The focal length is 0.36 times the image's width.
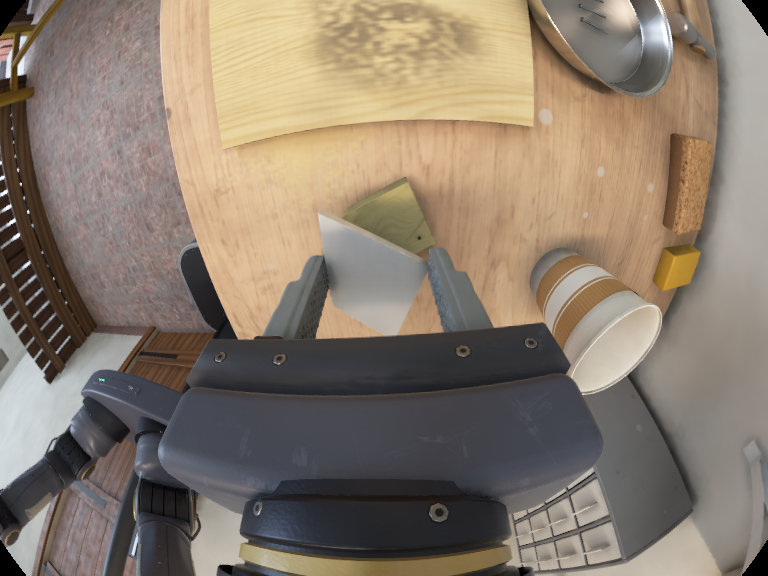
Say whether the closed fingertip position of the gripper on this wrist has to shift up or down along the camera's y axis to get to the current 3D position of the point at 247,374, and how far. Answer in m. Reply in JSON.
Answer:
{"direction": "down", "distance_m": 0.037}

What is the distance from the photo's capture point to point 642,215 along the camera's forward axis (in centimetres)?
19.7

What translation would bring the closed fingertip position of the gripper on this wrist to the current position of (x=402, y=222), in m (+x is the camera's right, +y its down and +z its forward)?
(0.016, -0.032, 0.025)

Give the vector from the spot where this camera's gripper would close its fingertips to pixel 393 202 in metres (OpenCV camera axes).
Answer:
(0.010, -0.044, 0.017)

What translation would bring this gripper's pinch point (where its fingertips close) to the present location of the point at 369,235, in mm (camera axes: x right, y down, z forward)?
(-4, -15, -15)

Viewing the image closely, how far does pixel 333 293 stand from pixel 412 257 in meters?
0.052

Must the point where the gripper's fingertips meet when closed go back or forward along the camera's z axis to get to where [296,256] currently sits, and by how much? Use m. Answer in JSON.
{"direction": "forward", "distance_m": 0.063}

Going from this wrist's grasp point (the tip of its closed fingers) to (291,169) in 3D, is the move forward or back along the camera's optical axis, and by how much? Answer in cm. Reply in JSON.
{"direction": "forward", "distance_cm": 2.2}

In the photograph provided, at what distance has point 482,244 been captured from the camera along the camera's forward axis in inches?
8.73

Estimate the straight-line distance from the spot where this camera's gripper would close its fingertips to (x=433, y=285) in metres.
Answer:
0.037

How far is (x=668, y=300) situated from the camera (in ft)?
0.863

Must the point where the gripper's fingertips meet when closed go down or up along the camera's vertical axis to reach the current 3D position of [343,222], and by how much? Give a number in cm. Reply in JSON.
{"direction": "up", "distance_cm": 2.2}

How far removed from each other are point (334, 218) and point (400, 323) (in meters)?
0.080

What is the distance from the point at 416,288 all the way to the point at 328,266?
2.11 inches

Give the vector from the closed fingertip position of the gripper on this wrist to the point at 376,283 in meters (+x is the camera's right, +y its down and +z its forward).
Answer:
(-0.001, 0.011, 0.000)

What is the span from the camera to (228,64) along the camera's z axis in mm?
122

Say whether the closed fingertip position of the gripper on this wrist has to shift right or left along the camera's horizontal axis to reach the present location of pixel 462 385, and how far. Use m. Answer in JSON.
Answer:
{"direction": "right", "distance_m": 0.023}

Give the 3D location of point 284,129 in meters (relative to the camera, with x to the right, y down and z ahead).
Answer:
(-0.066, -0.104, 0.154)

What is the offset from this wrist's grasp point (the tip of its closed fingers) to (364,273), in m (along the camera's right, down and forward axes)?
(-0.008, 0.005, -0.004)

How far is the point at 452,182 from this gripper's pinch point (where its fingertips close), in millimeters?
91
